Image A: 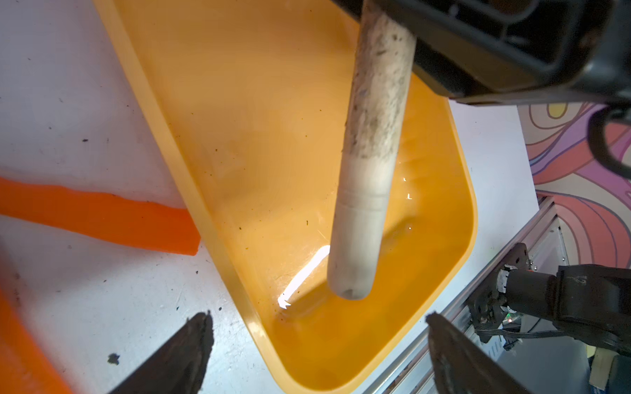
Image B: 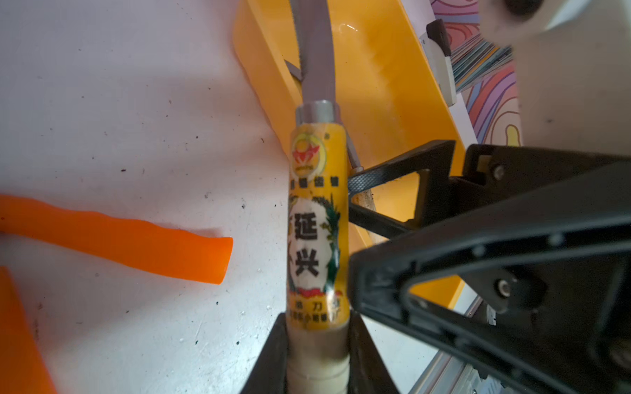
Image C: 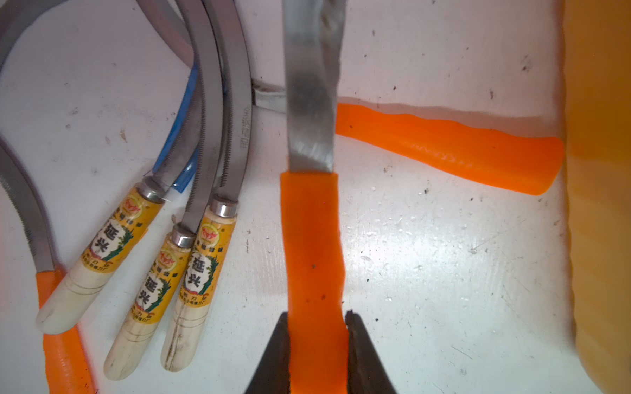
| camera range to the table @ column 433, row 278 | 17.5 centimetres |
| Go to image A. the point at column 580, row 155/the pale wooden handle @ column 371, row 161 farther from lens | the point at column 580, row 155 |
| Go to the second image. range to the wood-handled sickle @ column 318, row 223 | 8.0 centimetres |
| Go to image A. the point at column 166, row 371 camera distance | 7.0 centimetres |
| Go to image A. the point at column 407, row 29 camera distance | 8.4 centimetres |
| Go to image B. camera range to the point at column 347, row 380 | 8.2 centimetres |
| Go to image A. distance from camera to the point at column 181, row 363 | 7.7 centimetres |
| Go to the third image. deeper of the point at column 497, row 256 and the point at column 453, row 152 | the point at column 497, row 256 |
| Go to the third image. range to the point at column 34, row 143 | 16.4 centimetres |
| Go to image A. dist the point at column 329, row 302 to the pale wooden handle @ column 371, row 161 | 17.5 centimetres |
